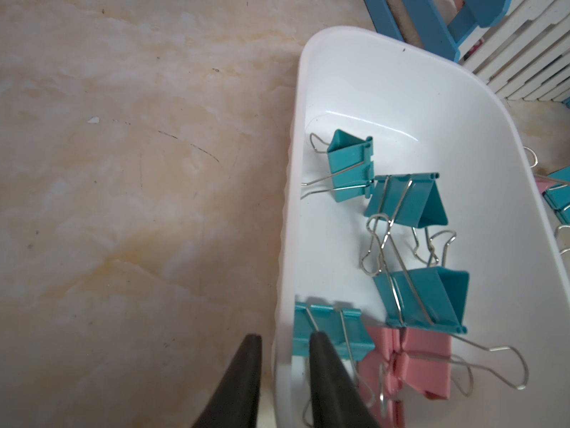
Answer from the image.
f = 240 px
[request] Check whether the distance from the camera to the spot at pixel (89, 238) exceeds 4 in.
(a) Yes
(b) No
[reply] a
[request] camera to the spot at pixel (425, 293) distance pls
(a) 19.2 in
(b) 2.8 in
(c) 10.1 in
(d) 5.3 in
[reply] d
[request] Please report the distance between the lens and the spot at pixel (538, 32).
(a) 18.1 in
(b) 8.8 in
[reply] b
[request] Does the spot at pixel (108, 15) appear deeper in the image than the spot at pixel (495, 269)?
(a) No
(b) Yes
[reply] b
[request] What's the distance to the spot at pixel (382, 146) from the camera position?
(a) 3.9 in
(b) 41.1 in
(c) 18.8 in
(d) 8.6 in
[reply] d
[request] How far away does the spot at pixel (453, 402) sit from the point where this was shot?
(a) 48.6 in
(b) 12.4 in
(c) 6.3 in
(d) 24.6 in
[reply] c
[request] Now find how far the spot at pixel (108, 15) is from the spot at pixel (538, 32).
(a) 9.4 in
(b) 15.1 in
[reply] b
